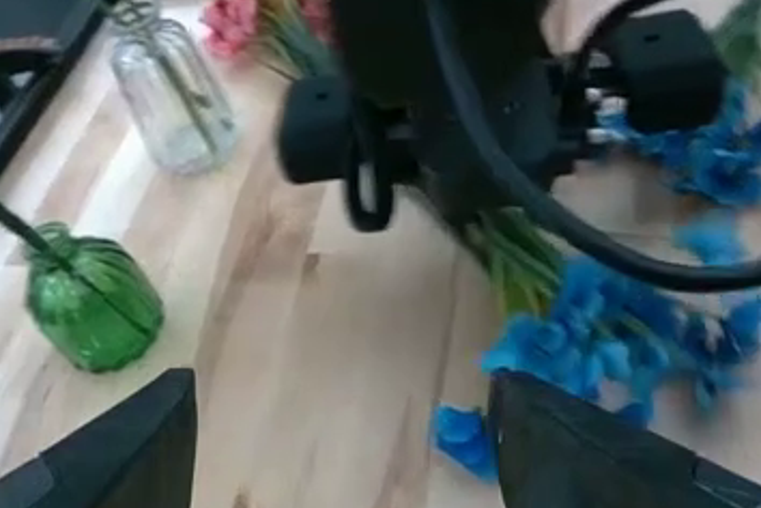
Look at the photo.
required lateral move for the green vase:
left
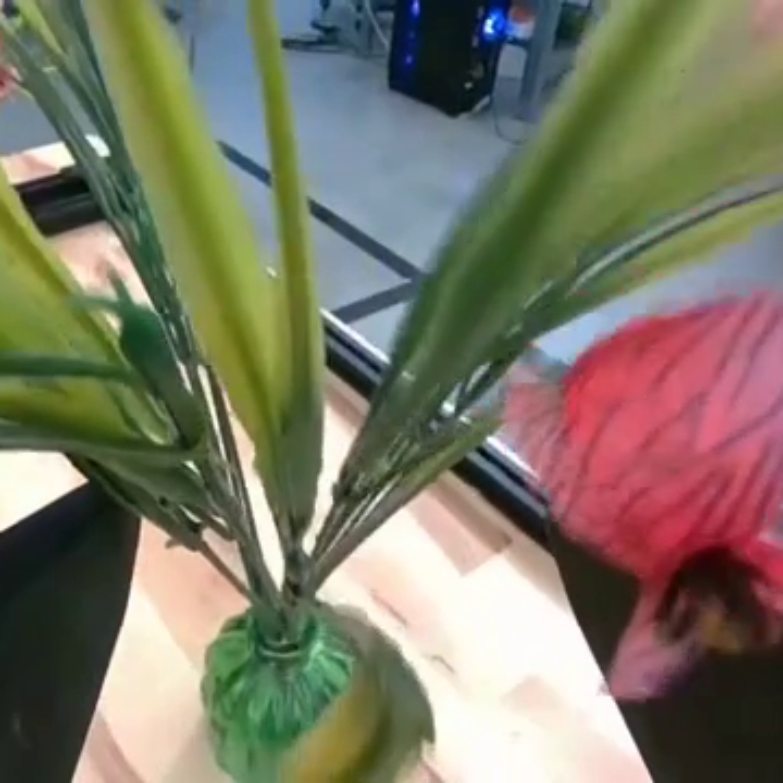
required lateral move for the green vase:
left
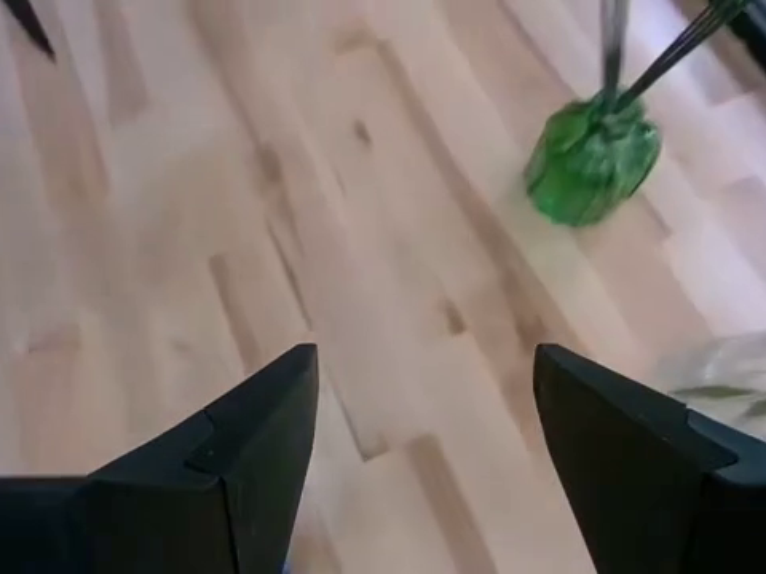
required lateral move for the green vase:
right
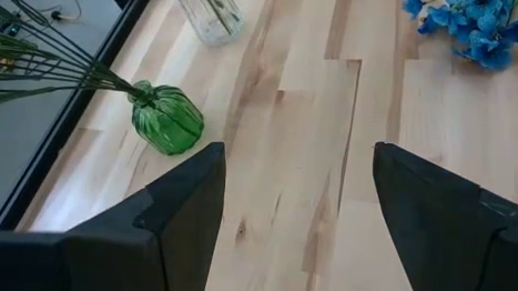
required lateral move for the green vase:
left
